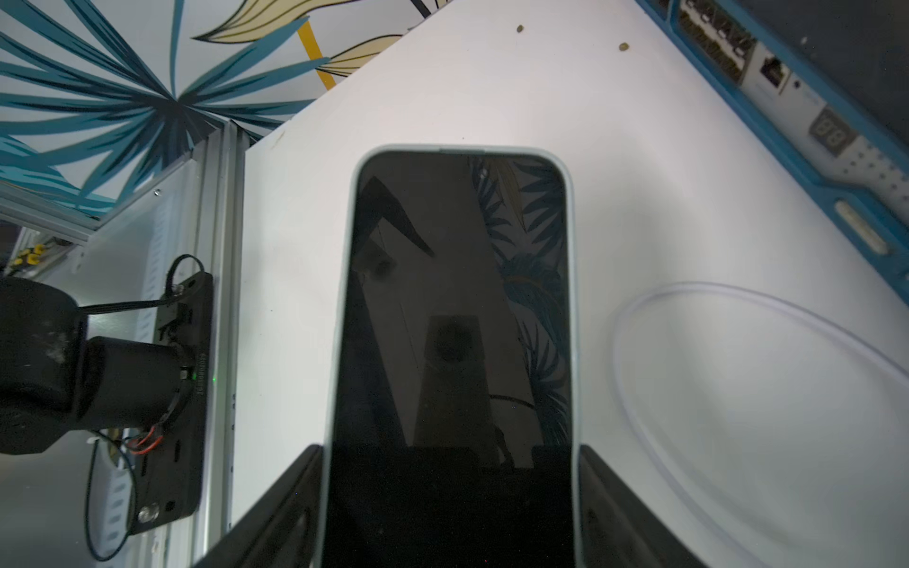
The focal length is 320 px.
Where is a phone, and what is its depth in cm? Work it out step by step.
Position in the image: (450, 444)
Endpoints: (337, 356), (574, 361)
Span in pixels = √((574 − 337)² + (361 − 356)²) = 237 px
Real span ≈ 7.3 cm
Distance from the camera = focal length × real span / span in pixels = 320 × 7.3 / 237 = 9.9 cm
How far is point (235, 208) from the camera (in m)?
0.363
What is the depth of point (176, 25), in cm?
32.8
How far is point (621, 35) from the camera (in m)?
0.217
